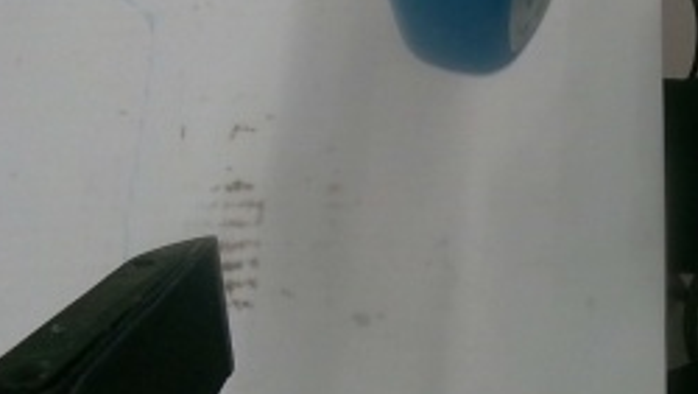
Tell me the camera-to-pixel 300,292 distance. roughly 341 mm
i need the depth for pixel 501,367 roughly 313 mm
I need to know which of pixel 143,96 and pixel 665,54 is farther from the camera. pixel 665,54
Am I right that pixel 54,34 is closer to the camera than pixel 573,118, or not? no
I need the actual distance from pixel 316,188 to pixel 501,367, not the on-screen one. roughly 143 mm
